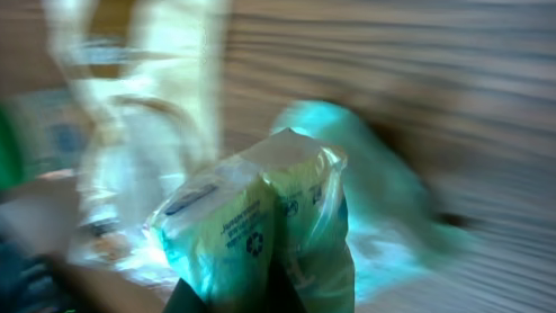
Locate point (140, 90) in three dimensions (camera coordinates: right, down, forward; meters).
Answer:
(-0.078, -0.037, 0.199)

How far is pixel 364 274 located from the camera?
15.4cm

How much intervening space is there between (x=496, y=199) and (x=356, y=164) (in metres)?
0.049

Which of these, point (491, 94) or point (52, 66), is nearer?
point (491, 94)

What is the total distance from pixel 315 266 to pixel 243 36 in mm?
127

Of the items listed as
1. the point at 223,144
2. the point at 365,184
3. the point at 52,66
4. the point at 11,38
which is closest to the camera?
the point at 365,184

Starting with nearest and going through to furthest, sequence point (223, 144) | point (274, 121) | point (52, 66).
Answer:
point (274, 121)
point (223, 144)
point (52, 66)

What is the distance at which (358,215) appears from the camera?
145 millimetres

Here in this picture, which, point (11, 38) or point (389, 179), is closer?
point (389, 179)

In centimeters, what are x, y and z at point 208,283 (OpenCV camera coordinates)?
(-1.4, 2.6, 7.3)

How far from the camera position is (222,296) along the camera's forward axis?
7.5cm

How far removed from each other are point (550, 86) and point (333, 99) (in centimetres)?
7.4

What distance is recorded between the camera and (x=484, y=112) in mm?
129

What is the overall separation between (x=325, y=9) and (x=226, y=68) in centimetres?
6.6

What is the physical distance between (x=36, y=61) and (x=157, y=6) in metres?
0.248

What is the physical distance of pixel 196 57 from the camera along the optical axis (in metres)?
0.186

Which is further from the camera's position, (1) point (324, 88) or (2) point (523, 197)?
(1) point (324, 88)

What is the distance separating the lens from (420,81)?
13.8cm

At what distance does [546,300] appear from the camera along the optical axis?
5.36 inches

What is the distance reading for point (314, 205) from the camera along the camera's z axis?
0.091m

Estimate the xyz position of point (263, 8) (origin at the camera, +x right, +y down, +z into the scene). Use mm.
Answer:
(-7, -69, 168)

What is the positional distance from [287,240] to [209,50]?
0.435 ft

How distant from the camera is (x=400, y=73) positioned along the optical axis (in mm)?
141
